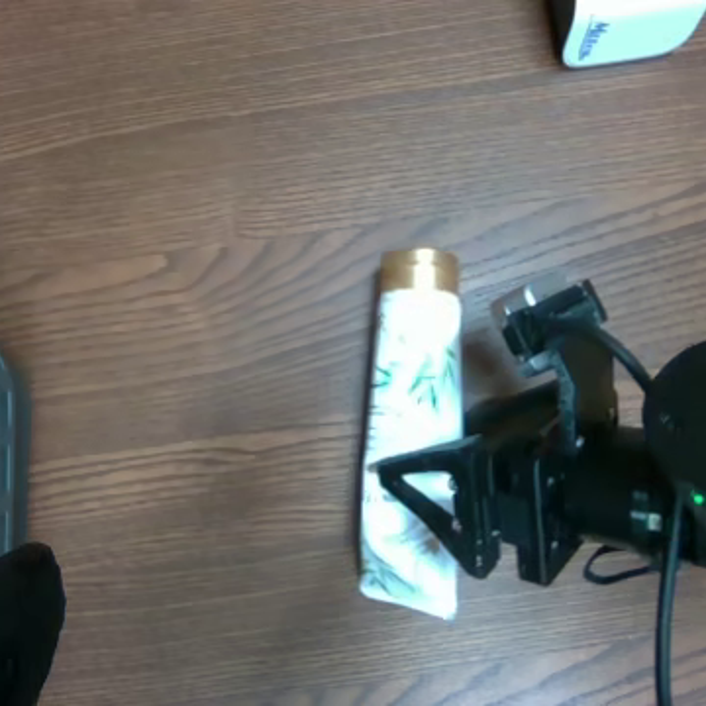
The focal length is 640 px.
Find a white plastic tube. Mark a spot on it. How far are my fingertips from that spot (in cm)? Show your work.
Where the fingertips would meet: at (376, 581), depth ≈ 9.5 cm
White plastic tube: at (410, 393), depth ≈ 36.2 cm
Ahead = object depth - fingertip depth = 36.2 - 9.5 = 26.7 cm
Right of the fingertips ≈ 1.6 cm
Down from the fingertips ≈ -1.2 cm
Total distance = sqrt(ahead^2 + right^2 + down^2) = sqrt(26.7^2 + 1.6^2 + (-1.2)^2) = 26.8 cm
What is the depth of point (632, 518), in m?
0.27
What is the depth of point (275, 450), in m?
0.40
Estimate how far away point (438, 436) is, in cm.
35.8
